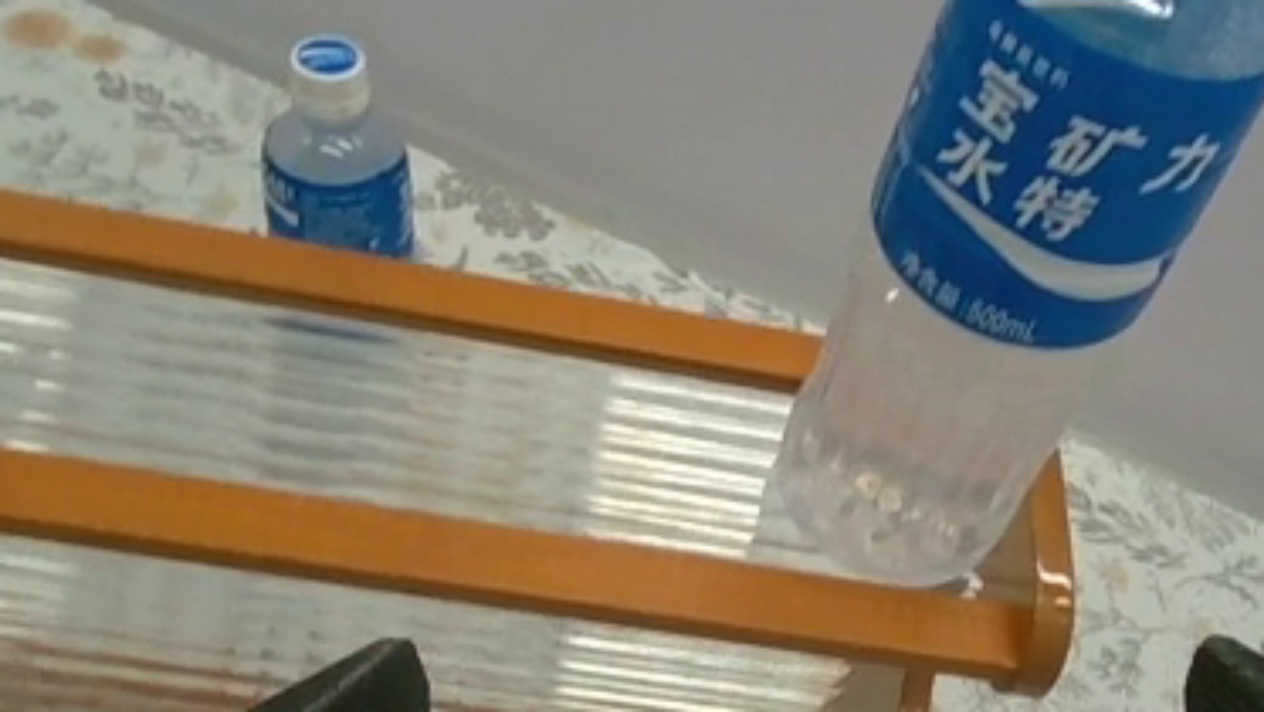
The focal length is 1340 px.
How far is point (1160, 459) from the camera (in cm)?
80.9
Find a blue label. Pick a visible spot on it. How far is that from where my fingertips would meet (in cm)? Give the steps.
Where the fingertips would meet: pixel (802, 667), depth ~ 14.9 cm
Blue label: pixel (1052, 167), depth ~ 24.0 cm
Ahead = object depth - fingertip depth = 24.0 - 14.9 = 9.1 cm
Right of the fingertips ~ 4.4 cm
Down from the fingertips ~ -7.8 cm
Total distance = sqrt(ahead**2 + right**2 + down**2) = sqrt(9.1**2 + 4.4**2 + (-7.8)**2) = 12.8 cm
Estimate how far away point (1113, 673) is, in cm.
70.6
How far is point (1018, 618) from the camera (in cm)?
34.1
